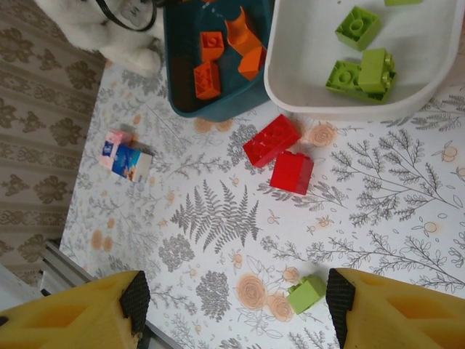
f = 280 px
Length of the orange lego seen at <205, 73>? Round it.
Approximately 0.05 metres
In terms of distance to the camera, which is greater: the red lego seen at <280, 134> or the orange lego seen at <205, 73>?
The orange lego
